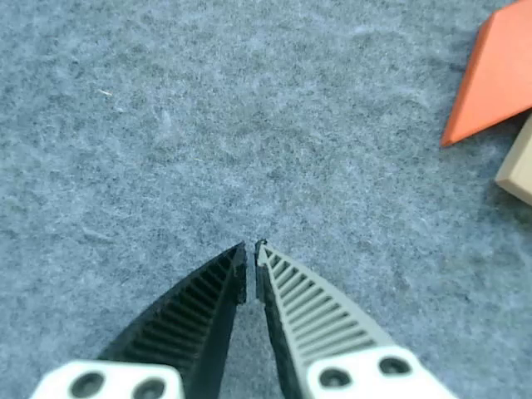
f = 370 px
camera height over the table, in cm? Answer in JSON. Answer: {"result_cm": 13.5}
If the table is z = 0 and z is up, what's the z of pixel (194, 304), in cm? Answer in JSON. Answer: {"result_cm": 3.6}
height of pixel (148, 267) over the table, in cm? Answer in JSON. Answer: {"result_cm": 0.0}
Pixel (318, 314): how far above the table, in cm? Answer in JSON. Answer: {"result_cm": 4.2}
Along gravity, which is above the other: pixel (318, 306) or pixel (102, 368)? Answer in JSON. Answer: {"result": "pixel (102, 368)"}
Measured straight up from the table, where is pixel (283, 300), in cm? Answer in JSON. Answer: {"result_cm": 3.7}
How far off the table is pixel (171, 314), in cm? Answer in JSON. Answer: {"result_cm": 4.2}
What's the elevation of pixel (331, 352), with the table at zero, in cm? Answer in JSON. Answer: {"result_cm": 5.3}
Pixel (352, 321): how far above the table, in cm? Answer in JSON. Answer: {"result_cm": 4.5}
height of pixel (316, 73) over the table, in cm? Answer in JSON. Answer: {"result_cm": 0.0}
